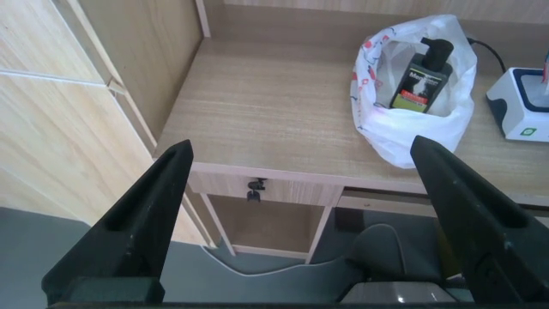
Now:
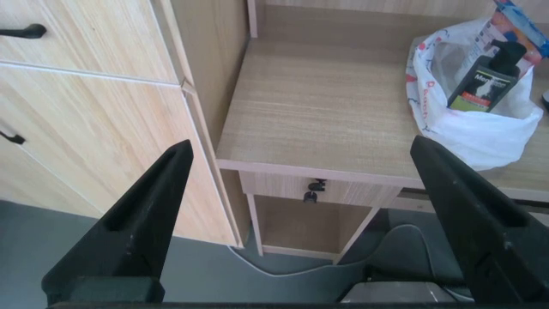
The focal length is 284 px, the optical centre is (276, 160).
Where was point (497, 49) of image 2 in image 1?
[427, 47]
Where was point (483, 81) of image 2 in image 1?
[417, 79]
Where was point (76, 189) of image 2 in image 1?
[40, 189]
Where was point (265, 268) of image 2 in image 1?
[237, 267]
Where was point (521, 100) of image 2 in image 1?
[461, 98]
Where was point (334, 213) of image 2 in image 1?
[306, 212]
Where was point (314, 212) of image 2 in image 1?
[286, 212]
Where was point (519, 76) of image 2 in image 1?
[453, 74]
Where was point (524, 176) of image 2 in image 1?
hidden
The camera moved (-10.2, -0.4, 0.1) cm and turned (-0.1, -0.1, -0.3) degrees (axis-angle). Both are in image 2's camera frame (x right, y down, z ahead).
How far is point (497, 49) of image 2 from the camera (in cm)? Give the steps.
Same point in image 1: (427, 47)
Lens distortion: small
With the camera's turn undone = (427, 47) rotated by (0.1, 0.1, 0.3) degrees = (428, 47)
Shift in x = 428 - 497 = -69 px
Pixels from centre = 428 - 276 = 152 px
Depth = (focal length * move right - pixels from centre * move ahead) / shift = (284 * (-10.2) - 152 * 0.1) / (-69) = (-2896.8 - 15.2) / (-69) = -2912 / (-69) = 42.2 cm
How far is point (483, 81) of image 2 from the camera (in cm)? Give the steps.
Same point in image 1: (417, 79)
Lens distortion: small
With the camera's turn undone = (417, 79) rotated by (0.1, 0.1, 0.3) degrees = (418, 79)
Shift in x = 418 - 483 = -65 px
Pixels from centre = 418 - 276 = 142 px
Depth = (focal length * move right - pixels from centre * move ahead) / shift = (284 * (-10.2) - 142 * 0.1) / (-65) = (-2896.8 - 14.2) / (-65) = -2911 / (-65) = 44.8 cm
